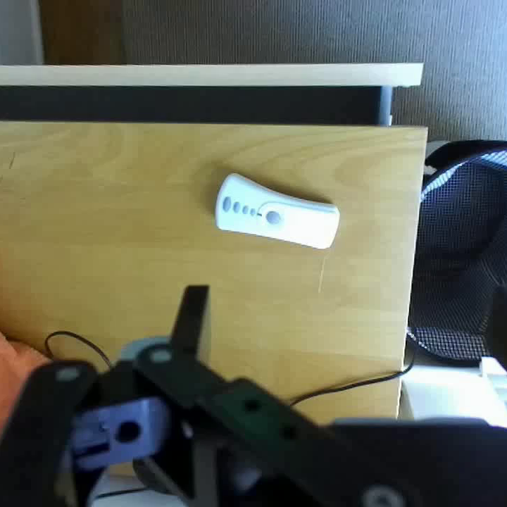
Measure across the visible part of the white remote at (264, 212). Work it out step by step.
Physical size ≈ 13.0 cm
Opposite edges: (217, 198), (334, 235)
Size in pixels = √((334 − 217)² + (235 − 198)²) = 123 px
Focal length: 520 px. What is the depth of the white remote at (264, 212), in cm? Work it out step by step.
Distance from the camera = focal length × physical size / size in pixels = 520 × 13.0 / 123 = 55.0 cm
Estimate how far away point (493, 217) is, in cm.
104.9
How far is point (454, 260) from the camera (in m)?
1.083
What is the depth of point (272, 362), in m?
0.647
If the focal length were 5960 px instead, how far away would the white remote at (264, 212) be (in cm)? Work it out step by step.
Distance from the camera = focal length × physical size / size in pixels = 5960 × 13.0 / 123 = 629.9 cm
